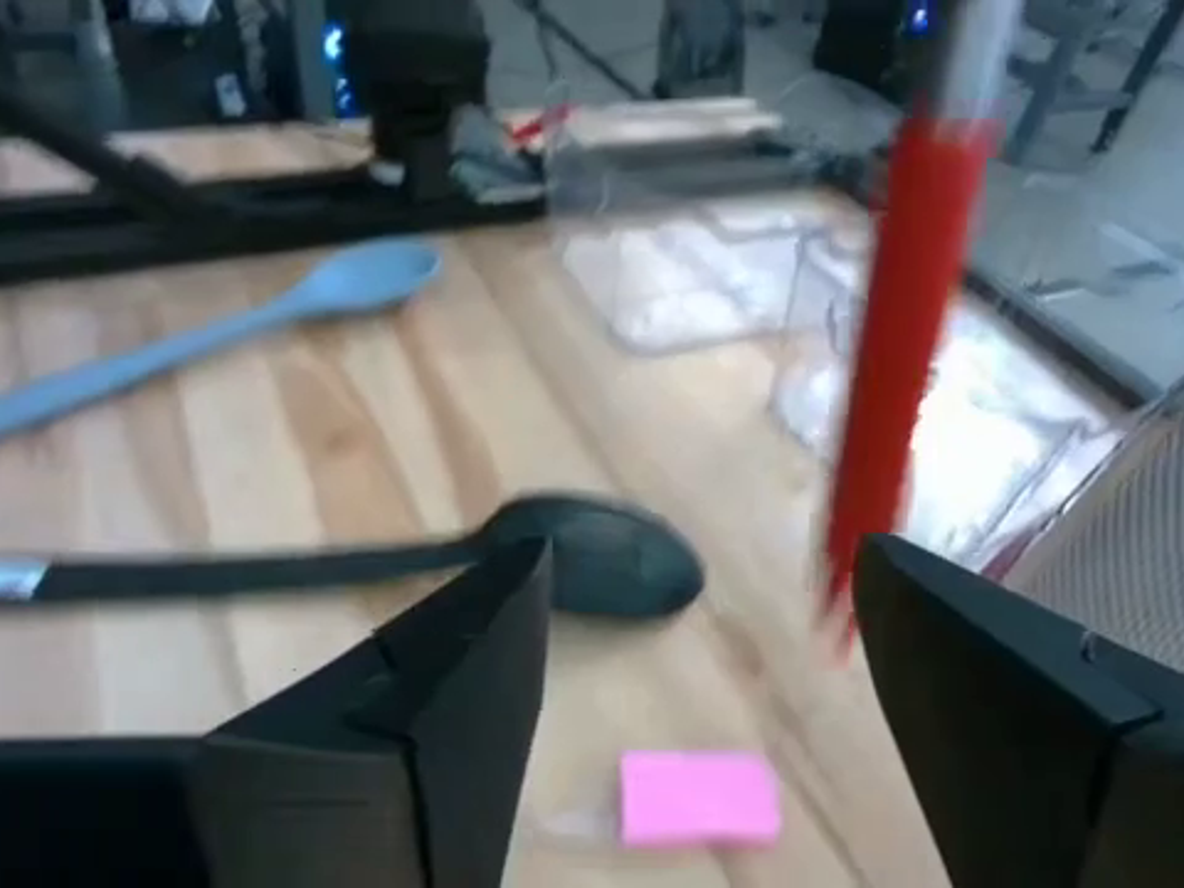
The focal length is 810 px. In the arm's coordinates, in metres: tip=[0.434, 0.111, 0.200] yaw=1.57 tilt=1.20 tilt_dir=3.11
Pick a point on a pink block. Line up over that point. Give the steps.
Pink block: at (696, 797)
Spot straight below the gripper: below the picture
Offset right in the picture ≈ 0.026 m
Offset up in the picture ≈ 0.063 m
Picture right, in the arm's axes = (cos(yaw), sin(yaw)) = (cos(1.57), sin(1.57)) = (0.001, 1.000)
Picture up, in the arm's axes = (-sin(yaw), cos(yaw)) = (-1.000, 0.001)
Move = offset right × picture right + offset up × picture up = 0.026 × (0.001, 1.000) + 0.063 × (-1.000, 0.001) = (-0.063, 0.026) m
New position = tip + move = (0.434, 0.111) + (-0.063, 0.026) = (0.371, 0.137) m
Length of the move = √((-0.063)² + 0.026²) = 0.068 m
Lined up before the move (within 0.02 m)? 0.068 ≥ 0.02, so no
